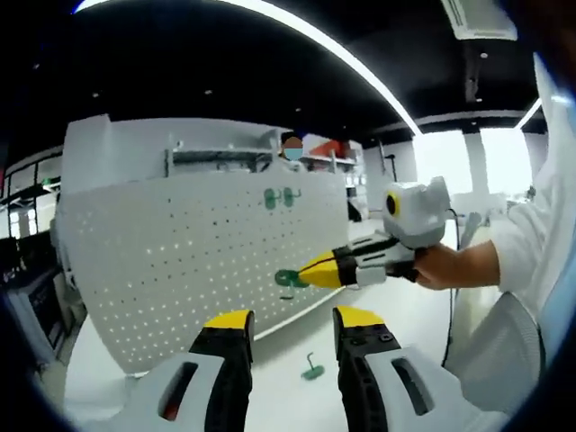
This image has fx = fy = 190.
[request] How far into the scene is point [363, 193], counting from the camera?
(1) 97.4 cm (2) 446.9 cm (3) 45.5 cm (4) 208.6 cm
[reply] (2) 446.9 cm
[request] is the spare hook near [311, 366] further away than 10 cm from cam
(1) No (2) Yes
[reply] (2) Yes
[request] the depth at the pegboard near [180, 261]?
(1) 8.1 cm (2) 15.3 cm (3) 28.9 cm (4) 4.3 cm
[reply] (3) 28.9 cm
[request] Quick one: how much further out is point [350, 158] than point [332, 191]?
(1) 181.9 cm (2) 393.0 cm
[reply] (2) 393.0 cm
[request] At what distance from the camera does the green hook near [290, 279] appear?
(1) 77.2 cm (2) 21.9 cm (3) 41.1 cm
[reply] (2) 21.9 cm
